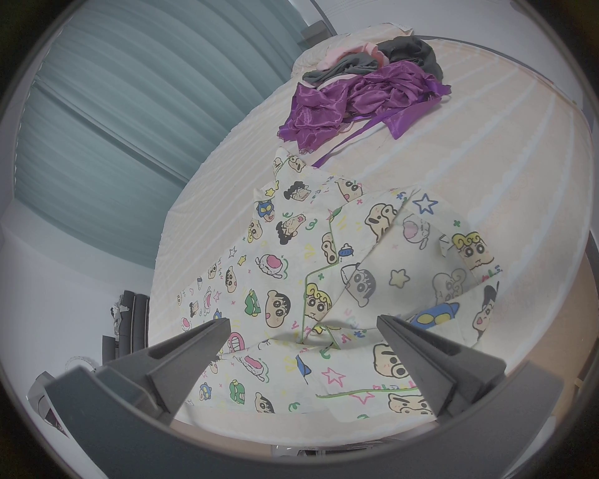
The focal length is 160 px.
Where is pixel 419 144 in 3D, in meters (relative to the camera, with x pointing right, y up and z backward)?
(0.189, 0.149, -0.193)

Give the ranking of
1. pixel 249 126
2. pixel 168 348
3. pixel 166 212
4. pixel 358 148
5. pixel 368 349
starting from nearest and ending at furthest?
pixel 168 348 < pixel 368 349 < pixel 358 148 < pixel 249 126 < pixel 166 212

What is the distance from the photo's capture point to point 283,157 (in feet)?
0.997

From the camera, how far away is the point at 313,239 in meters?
0.236

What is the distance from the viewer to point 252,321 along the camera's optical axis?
0.788 ft

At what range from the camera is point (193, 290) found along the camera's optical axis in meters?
0.387

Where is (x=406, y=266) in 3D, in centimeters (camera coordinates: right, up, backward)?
(12.0, -2.9, -15.8)

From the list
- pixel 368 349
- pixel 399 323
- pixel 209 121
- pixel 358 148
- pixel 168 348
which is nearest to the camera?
pixel 168 348

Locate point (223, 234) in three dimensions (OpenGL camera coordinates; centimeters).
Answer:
(-19.9, 1.4, -40.3)

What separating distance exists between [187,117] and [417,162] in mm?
1594

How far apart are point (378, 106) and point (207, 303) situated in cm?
55.1

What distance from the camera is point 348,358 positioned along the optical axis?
119mm

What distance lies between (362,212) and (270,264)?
163mm

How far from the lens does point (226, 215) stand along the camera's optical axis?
16.91 inches

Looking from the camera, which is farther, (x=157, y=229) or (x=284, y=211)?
(x=157, y=229)

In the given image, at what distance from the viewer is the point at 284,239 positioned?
0.269 meters

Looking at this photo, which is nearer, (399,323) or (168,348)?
(168,348)

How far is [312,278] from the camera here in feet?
0.662

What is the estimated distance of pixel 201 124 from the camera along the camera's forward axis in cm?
104.9

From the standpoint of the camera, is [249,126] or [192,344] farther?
[249,126]

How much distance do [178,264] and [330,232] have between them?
2.065ft

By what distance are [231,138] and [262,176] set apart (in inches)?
26.83
